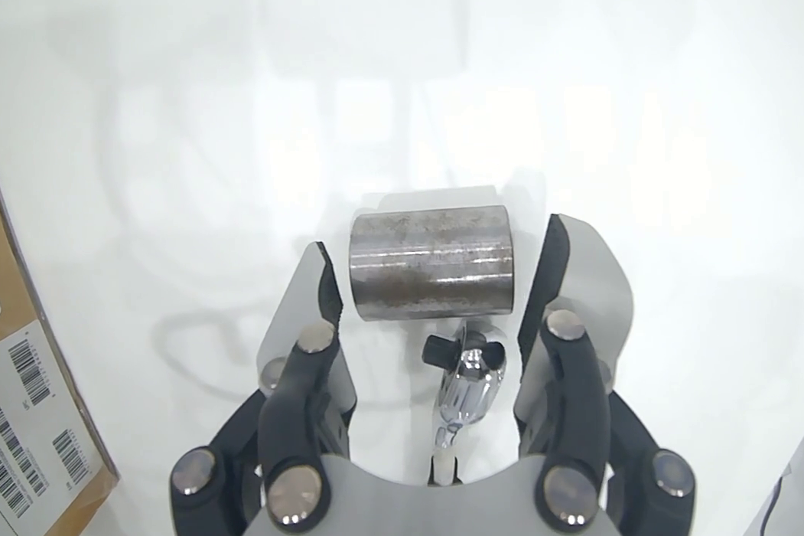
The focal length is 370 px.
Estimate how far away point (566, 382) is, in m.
0.074
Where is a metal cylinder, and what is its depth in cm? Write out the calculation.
Pixel: (432, 263)
Opposite edges: (350, 268), (512, 259)
Size in pixels = √((512 - 350)² + (268 - 259)²) = 162 px
Physical size ≈ 5.1 cm
Depth = focal length × physical size / size in pixels = 370 × 5.1 / 162 = 11.6 cm
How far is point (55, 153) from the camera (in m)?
0.135
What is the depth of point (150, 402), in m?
0.184
